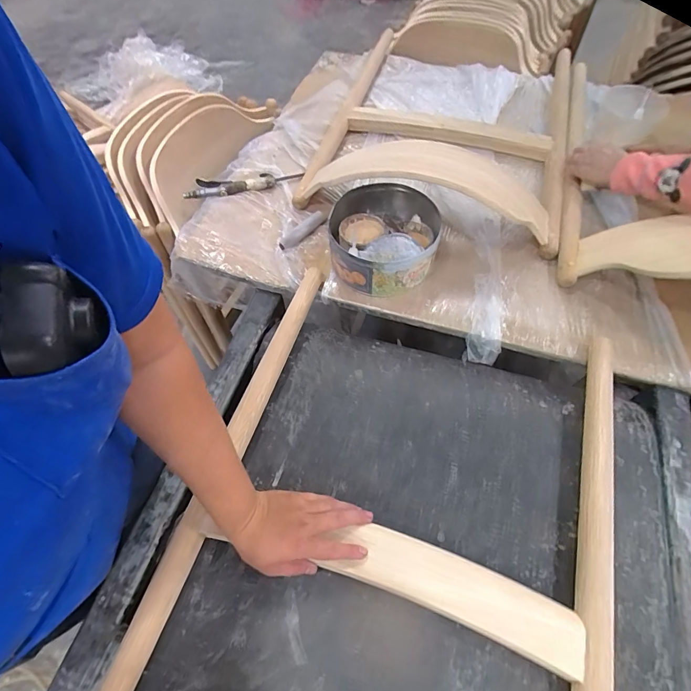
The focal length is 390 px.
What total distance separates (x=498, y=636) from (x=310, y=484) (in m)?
0.28

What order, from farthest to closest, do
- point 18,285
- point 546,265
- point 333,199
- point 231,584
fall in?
point 333,199 → point 546,265 → point 231,584 → point 18,285

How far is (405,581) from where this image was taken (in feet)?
1.46

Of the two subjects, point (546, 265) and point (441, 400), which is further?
point (546, 265)

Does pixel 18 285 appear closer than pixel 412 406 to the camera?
Yes

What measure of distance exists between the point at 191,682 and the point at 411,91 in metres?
1.25

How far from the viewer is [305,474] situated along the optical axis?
1.789ft

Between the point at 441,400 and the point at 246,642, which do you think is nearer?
the point at 246,642

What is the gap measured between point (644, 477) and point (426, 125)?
2.634 ft

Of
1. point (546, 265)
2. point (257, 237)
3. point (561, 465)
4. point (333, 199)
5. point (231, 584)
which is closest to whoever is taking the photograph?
point (231, 584)

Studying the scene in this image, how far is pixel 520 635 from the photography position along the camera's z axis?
417 mm

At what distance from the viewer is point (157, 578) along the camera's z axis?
1.530 ft

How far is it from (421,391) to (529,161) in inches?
23.63

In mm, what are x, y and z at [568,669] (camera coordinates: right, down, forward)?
(234, 340, 401)

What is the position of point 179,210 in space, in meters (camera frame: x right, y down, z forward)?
(-0.391, -0.318, 0.915)

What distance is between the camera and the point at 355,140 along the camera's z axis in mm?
960

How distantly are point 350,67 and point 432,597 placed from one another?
1.28m

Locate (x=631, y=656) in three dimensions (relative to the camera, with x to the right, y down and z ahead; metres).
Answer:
(0.322, 0.348, 0.428)

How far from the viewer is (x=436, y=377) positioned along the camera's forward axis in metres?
0.62

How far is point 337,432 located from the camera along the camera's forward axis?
578mm

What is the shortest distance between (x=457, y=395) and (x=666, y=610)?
34.3 centimetres

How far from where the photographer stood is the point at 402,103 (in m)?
1.01

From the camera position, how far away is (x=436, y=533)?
0.50m
